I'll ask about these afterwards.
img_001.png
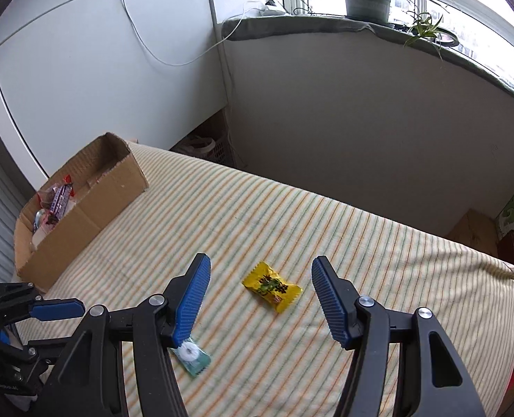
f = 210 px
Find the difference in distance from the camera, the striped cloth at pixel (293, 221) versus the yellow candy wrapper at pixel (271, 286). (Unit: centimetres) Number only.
4.7

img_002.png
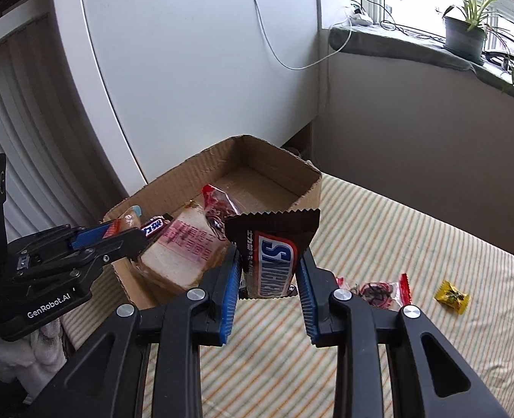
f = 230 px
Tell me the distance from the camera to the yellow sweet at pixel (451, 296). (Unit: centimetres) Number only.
19.2

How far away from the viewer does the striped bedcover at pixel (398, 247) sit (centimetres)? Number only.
26.0

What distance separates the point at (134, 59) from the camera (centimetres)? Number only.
24.4

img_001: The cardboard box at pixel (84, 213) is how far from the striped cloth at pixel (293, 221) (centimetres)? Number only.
26.4

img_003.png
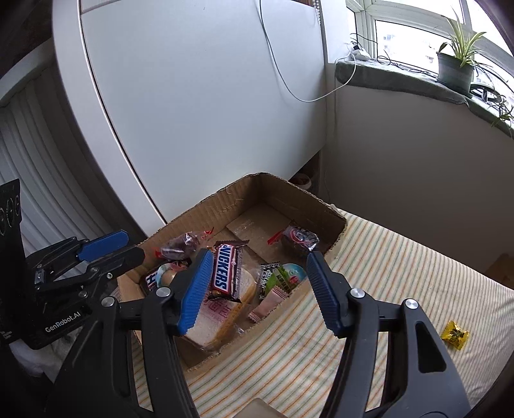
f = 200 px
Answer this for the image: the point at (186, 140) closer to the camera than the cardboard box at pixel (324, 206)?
Nope.

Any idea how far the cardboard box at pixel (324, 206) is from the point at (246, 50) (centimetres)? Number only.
31.3

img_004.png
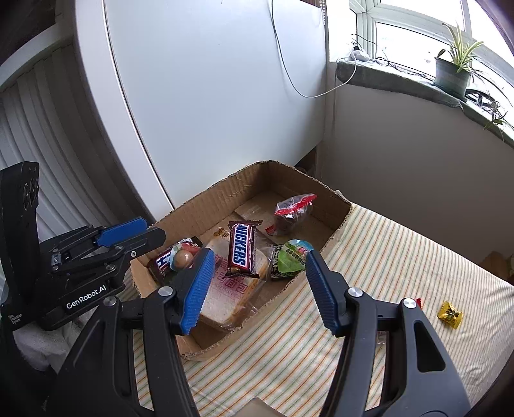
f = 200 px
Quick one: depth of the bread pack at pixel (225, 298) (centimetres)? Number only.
18.7

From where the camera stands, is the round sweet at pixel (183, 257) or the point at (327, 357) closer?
point at (327, 357)

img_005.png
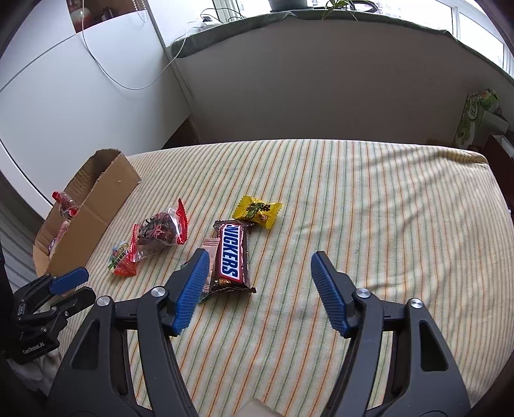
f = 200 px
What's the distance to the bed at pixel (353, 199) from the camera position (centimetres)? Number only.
18.2

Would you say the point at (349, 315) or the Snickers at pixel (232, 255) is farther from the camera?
Snickers at pixel (232, 255)

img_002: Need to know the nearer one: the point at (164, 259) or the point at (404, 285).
point at (404, 285)

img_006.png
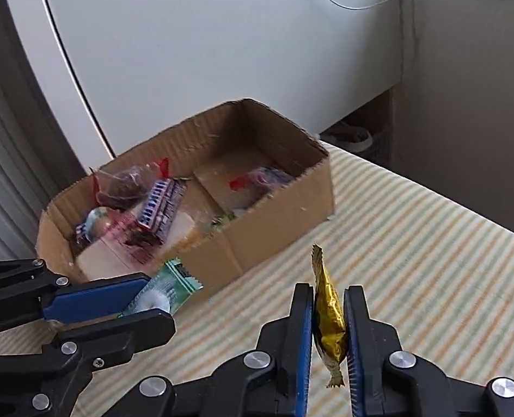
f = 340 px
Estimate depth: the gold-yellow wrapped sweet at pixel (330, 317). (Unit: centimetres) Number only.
9.9

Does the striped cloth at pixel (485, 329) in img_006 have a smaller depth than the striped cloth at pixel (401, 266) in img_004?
Yep.

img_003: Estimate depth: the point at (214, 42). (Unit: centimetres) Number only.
23.8

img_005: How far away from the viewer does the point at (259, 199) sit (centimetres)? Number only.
21.0

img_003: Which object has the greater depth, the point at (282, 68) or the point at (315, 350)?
point at (282, 68)

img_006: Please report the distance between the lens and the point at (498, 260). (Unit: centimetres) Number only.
21.1

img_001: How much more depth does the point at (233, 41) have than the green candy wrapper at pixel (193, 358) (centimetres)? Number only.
36.9

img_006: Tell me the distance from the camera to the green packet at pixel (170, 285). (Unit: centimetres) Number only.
15.2

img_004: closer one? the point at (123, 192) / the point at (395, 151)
point at (123, 192)

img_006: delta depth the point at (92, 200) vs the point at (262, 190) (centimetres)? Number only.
5.1

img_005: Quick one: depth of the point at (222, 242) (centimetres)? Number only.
16.6

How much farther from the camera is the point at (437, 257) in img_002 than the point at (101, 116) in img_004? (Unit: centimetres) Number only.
7.6

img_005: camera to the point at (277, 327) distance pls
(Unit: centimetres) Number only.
13.0

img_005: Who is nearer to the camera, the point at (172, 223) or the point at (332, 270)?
point at (332, 270)

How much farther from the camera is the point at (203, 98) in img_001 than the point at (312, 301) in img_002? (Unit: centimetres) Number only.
54.3

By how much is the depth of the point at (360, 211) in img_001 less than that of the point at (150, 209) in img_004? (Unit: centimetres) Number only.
5.4

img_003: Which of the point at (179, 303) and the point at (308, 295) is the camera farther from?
point at (308, 295)

